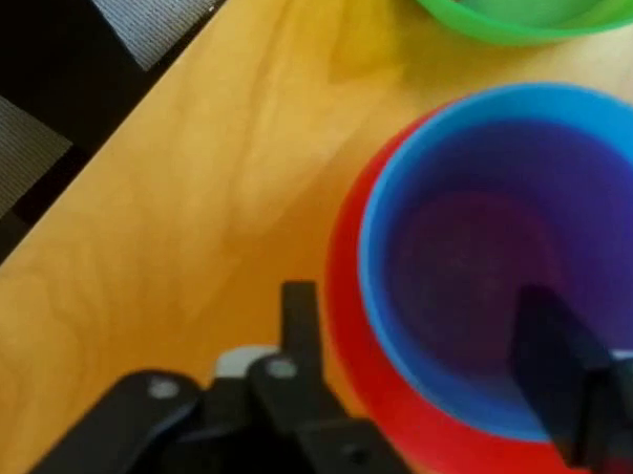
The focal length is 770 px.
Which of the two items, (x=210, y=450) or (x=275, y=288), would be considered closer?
(x=210, y=450)

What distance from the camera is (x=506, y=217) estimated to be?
0.891 ft

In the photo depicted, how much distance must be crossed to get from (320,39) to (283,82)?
0.80 inches

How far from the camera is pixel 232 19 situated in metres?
0.28

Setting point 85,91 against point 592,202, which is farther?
point 85,91

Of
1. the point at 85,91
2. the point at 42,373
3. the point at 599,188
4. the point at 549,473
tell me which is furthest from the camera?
the point at 85,91

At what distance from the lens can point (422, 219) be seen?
271 millimetres

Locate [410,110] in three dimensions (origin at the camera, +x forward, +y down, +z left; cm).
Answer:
(27.9, -4.5, -3.3)

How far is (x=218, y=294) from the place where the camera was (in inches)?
10.82

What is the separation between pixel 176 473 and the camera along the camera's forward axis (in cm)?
11.2

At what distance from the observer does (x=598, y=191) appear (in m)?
0.24

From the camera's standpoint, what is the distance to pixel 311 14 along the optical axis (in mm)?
281

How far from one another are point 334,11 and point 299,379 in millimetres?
190

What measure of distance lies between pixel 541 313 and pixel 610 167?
0.319 ft

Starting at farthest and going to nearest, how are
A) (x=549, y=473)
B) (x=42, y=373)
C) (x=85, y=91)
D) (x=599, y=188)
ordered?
(x=85, y=91) > (x=42, y=373) > (x=599, y=188) > (x=549, y=473)

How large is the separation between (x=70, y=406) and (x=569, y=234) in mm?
183

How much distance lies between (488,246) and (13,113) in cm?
92.7

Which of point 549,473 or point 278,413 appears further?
point 549,473

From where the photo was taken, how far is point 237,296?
275 mm

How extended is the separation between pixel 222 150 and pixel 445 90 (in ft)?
0.27

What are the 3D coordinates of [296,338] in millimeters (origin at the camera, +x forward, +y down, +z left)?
(137, 18, 4)

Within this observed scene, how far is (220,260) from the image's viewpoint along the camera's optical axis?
27.5cm

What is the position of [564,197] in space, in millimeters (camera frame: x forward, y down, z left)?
(254, -13, -80)
